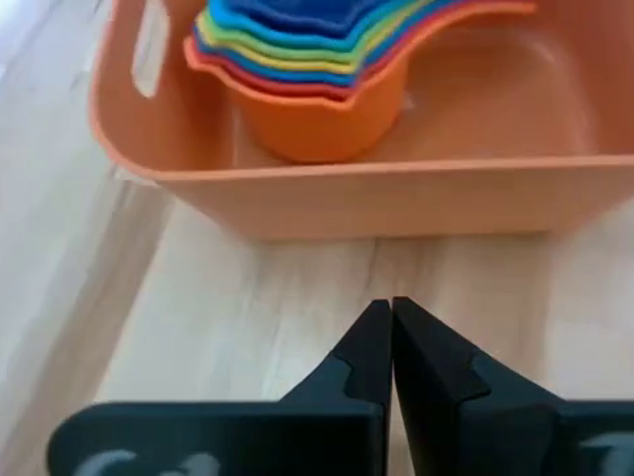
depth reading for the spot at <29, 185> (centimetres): 24.6
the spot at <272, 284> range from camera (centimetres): 20.7
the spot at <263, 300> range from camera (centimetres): 20.4
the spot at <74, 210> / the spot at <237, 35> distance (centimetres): 14.0
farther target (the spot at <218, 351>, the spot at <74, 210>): spot at <74, 210>
